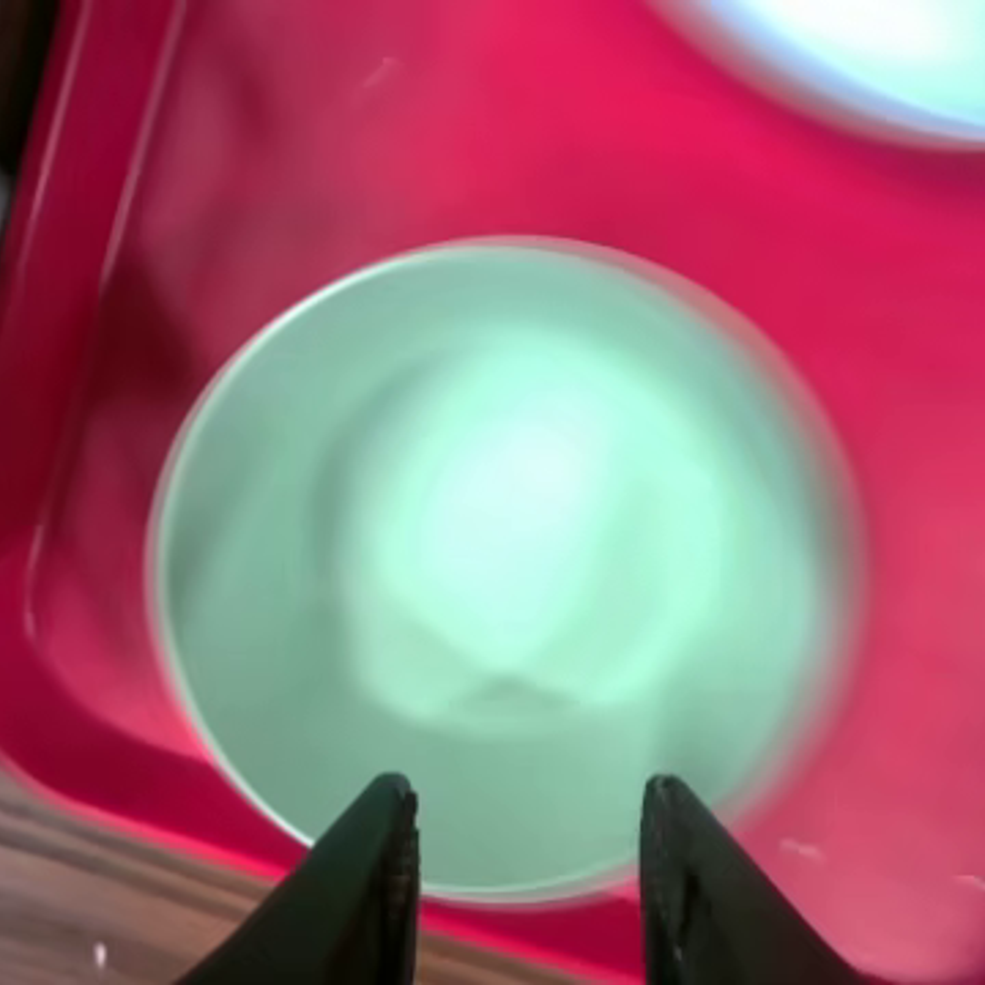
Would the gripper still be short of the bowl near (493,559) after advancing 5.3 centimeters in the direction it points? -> Yep
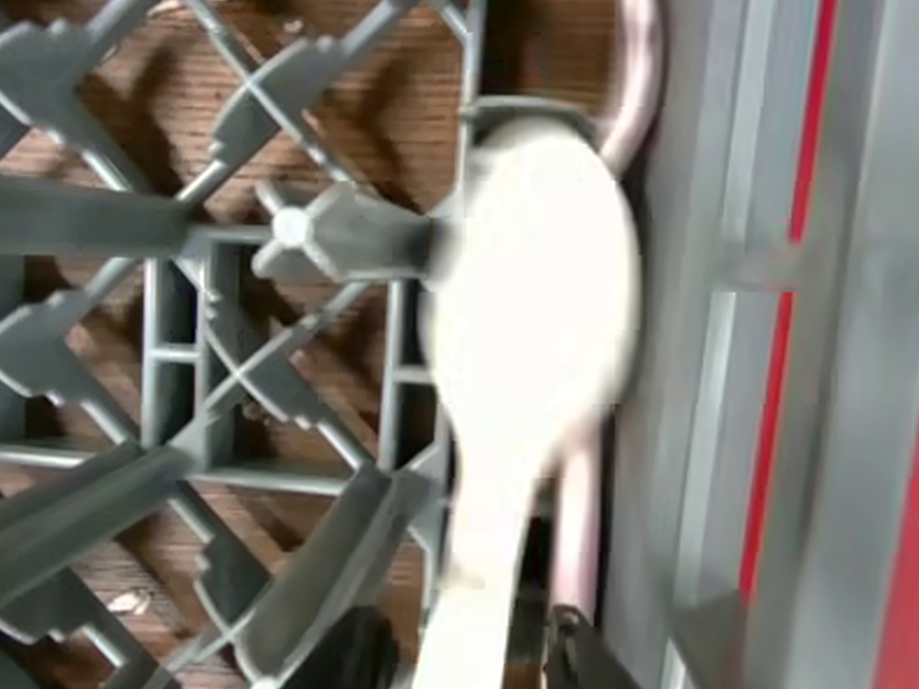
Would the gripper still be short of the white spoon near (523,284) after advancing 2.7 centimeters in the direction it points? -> Yep
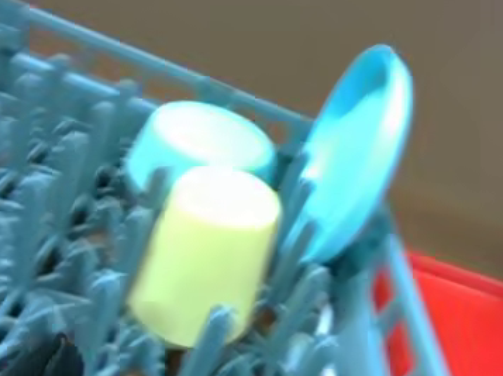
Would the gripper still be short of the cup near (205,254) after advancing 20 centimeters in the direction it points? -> Nope
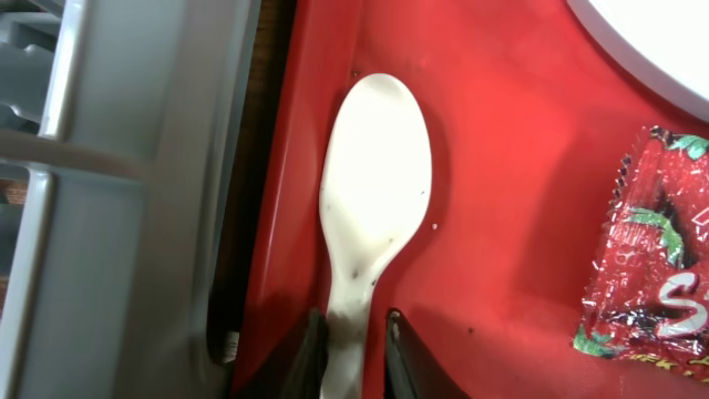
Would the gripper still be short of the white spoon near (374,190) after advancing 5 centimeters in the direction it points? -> Nope
